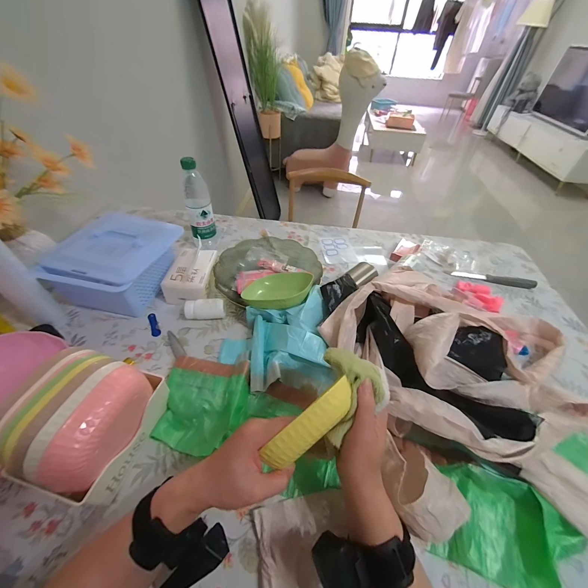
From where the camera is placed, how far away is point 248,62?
2.00 metres

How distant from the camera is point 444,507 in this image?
1.032ft

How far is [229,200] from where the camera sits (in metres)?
2.06

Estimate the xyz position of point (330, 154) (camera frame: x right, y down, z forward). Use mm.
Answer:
(324, -1249, 2349)

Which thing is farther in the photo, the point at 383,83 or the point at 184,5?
the point at 383,83

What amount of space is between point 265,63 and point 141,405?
2.61 meters

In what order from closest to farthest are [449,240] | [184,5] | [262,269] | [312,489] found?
[312,489] < [262,269] < [449,240] < [184,5]

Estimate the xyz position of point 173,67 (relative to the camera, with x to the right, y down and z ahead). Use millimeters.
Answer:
(-541, -1020, 1179)

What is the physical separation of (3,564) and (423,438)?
559mm

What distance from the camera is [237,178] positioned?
6.512 feet

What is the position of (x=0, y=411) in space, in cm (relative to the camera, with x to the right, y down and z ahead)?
(-31.3, 12.6, 28.0)

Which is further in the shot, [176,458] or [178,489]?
[176,458]

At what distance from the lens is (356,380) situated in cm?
28.6

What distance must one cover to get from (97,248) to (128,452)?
0.39 metres

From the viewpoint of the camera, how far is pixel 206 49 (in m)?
1.29

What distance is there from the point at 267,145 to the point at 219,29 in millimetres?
1189

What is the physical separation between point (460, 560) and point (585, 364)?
18.61 inches

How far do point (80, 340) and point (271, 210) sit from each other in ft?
6.09

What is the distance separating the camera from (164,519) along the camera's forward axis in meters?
0.26

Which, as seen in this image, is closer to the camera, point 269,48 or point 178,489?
point 178,489

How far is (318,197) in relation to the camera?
8.477 ft

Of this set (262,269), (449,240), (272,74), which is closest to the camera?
(262,269)

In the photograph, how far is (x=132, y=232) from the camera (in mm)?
558
